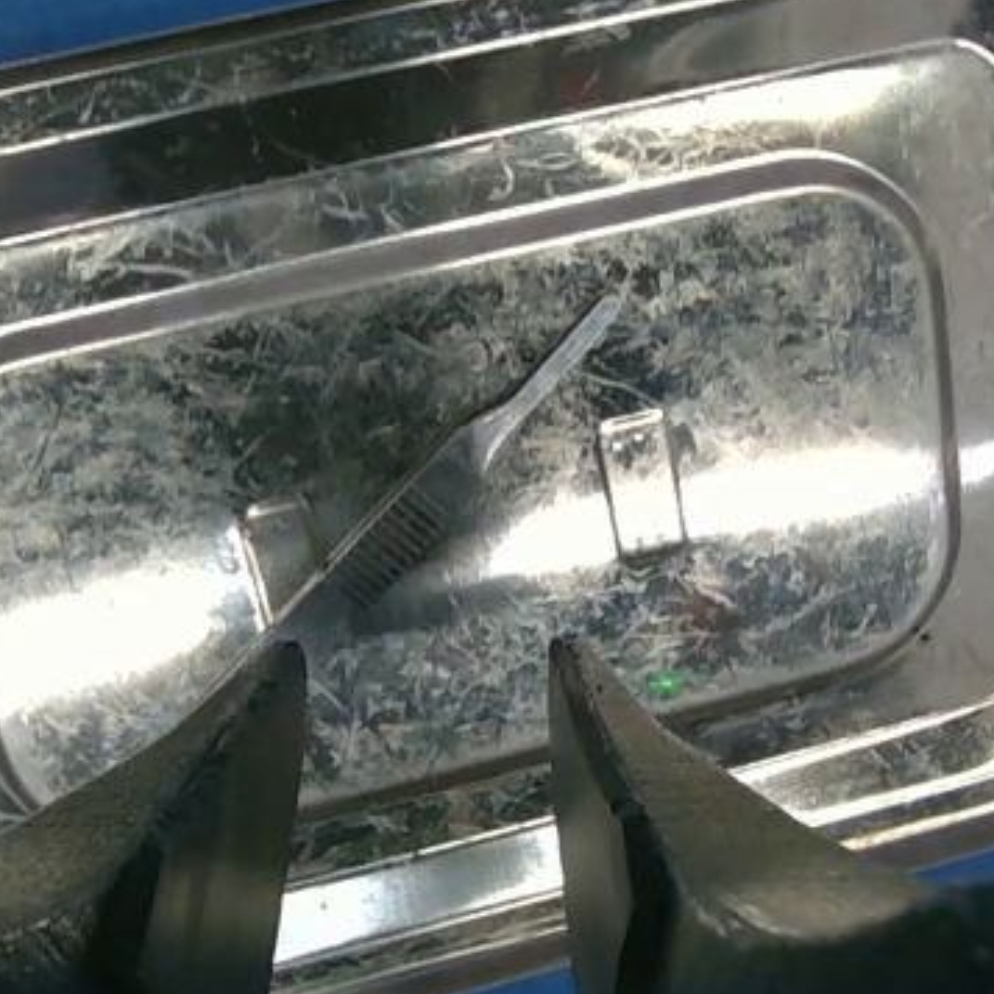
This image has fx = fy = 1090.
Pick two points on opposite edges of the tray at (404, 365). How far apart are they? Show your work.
Real span ≈ 16.6 cm
Edges: (331, 7), (528, 964)
Span in the image = √((528 − 331)² + (964 − 7)²) = 977 px
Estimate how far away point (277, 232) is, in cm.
16.1
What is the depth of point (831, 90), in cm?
16.5
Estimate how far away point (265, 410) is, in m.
0.17
